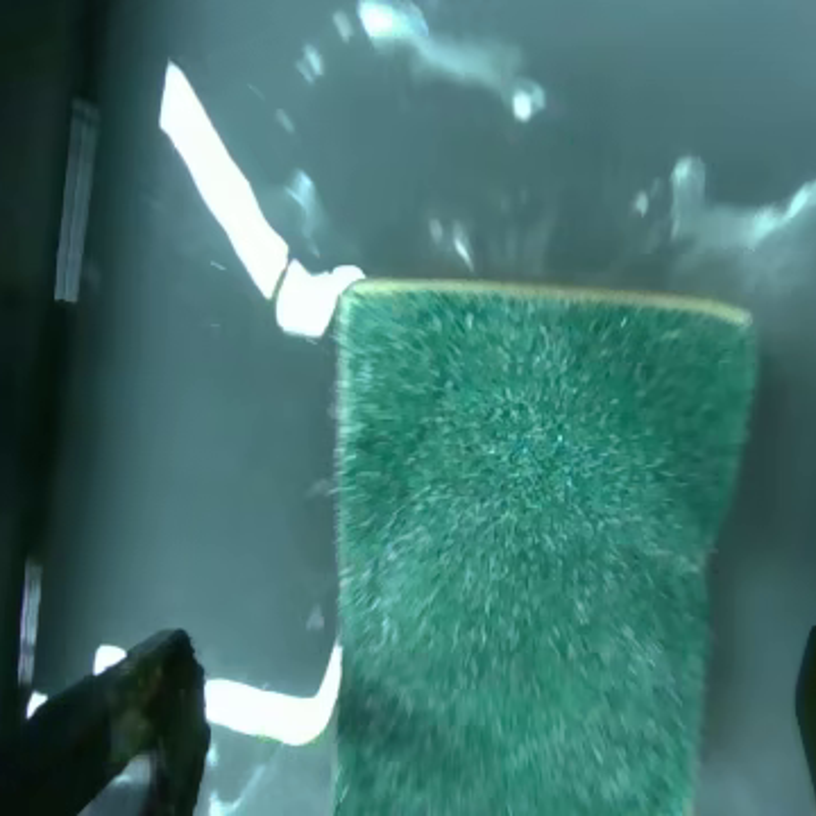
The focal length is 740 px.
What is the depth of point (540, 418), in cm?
9.5
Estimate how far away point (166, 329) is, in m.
0.122
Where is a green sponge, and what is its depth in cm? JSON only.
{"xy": [542, 404], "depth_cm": 9.5}
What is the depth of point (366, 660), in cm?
10.2
